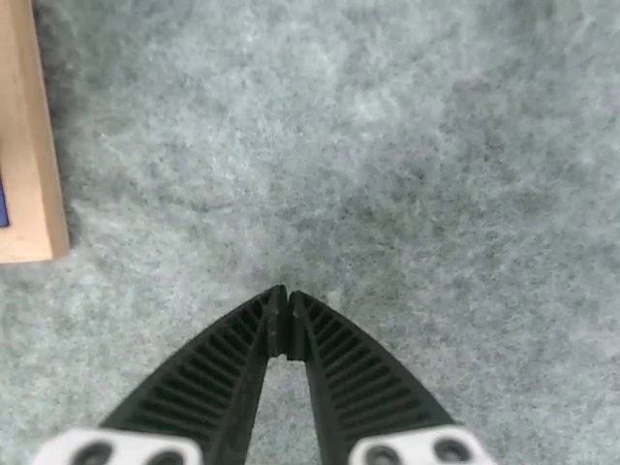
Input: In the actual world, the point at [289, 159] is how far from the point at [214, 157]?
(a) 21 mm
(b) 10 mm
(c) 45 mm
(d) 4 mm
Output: a
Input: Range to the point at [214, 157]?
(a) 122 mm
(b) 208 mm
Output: a
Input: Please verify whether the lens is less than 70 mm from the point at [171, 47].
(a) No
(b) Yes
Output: a
